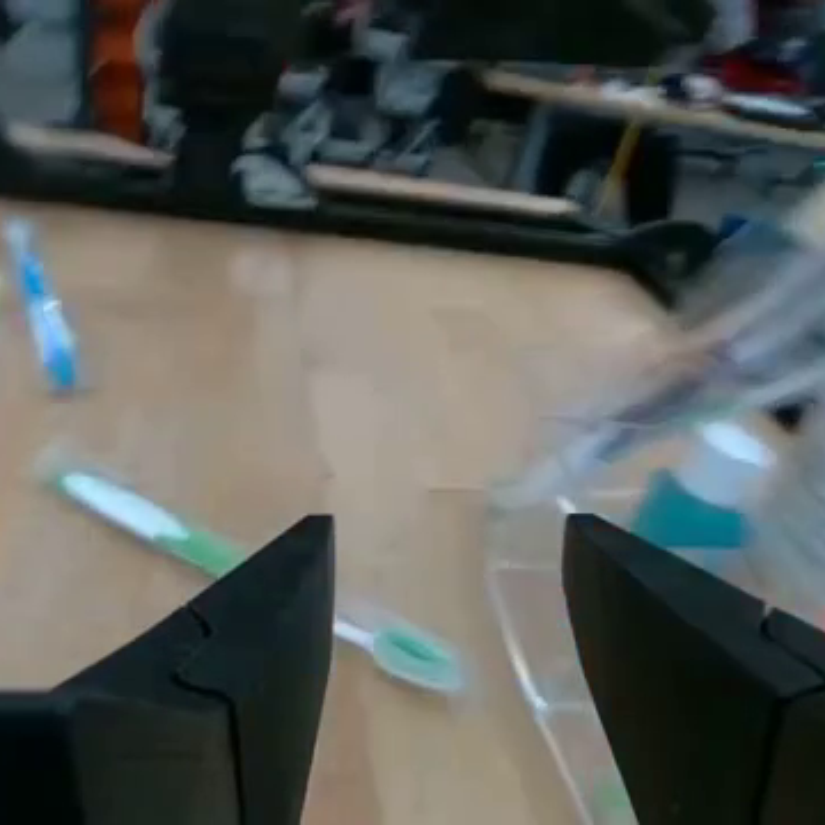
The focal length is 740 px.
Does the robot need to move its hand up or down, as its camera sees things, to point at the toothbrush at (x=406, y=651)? down
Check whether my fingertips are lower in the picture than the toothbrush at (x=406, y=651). no
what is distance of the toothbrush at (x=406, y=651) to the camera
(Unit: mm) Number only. 254
